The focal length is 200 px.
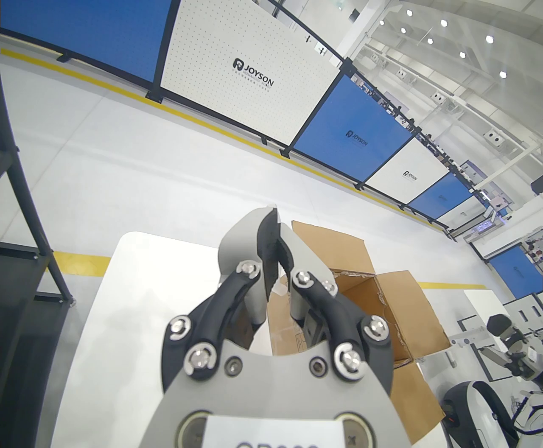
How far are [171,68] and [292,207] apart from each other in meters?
1.64

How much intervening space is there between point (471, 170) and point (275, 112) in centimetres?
461.9

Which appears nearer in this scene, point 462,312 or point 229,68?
point 229,68

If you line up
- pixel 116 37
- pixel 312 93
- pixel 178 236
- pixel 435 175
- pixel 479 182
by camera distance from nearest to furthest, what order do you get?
pixel 178 236 → pixel 116 37 → pixel 312 93 → pixel 435 175 → pixel 479 182

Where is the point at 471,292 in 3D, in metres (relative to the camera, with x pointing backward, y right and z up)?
(-1.270, 1.318, -0.461)

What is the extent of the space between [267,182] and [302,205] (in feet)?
1.39

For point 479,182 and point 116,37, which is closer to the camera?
point 116,37

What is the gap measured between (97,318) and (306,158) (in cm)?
278.3

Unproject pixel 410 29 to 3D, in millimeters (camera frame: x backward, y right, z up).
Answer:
(-4186, 3109, 4479)

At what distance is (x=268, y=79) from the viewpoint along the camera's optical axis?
1.86 m

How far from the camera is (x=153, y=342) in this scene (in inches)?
14.58

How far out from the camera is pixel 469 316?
236.1 centimetres

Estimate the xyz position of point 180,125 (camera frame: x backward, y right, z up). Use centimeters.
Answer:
(-184.4, -87.6, 91.9)

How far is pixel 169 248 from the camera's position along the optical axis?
49.1 centimetres

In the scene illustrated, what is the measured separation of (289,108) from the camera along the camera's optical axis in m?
2.12

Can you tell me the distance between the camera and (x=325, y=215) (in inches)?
85.66

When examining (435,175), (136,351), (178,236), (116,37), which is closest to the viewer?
(136,351)

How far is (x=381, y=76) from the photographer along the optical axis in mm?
4630

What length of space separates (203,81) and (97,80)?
36.08 inches

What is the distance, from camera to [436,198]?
345.8 cm

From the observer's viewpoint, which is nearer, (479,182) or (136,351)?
(136,351)

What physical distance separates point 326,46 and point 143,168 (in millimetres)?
1897

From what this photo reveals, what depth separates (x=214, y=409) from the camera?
0.05 metres
